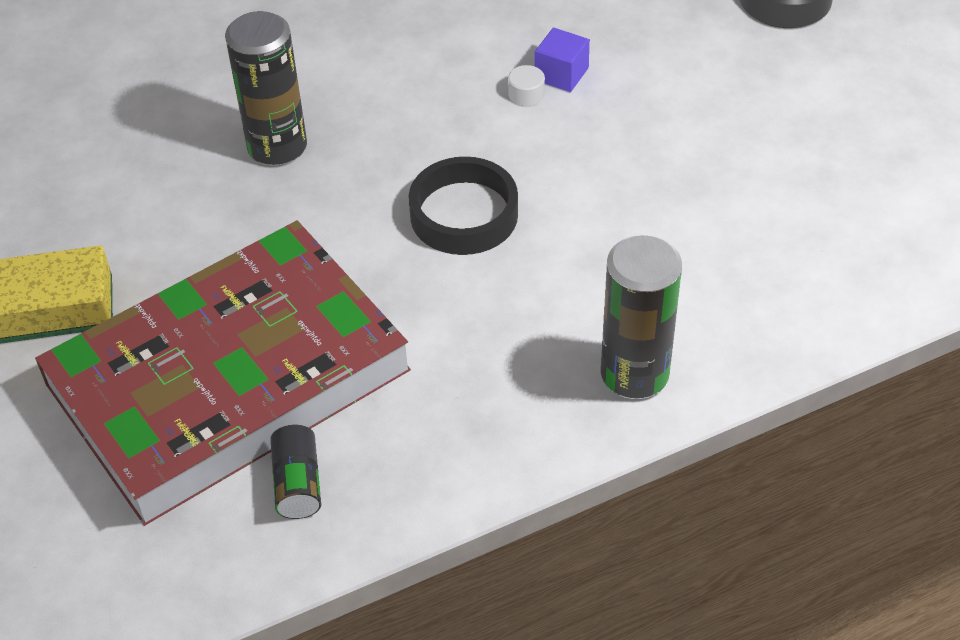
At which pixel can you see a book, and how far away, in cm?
(222, 368), 115.6 cm

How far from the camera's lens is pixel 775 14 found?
1429 millimetres

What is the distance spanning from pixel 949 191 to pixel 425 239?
17.56 inches

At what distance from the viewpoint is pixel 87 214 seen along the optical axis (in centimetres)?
131.1

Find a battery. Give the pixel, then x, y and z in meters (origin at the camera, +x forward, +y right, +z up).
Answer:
(295, 472), at (1.098, -0.132, -0.109)

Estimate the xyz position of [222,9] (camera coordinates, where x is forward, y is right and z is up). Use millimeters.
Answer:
(1481, -248, 299)

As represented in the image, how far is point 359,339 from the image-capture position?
117.1 centimetres

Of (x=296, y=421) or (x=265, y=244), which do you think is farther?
(x=265, y=244)

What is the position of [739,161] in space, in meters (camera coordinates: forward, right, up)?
(1.332, 0.225, 0.137)

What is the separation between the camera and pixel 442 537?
1.099m

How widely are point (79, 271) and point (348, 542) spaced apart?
1.058ft

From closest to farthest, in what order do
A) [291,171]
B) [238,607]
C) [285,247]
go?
[238,607] → [285,247] → [291,171]

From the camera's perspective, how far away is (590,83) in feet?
4.595

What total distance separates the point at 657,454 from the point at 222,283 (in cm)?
36.5

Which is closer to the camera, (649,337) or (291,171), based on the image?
(649,337)

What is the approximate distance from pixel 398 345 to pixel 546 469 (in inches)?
5.78

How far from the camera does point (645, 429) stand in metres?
1.155

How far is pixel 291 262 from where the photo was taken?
122.3 centimetres

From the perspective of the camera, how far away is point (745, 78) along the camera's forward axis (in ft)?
4.593
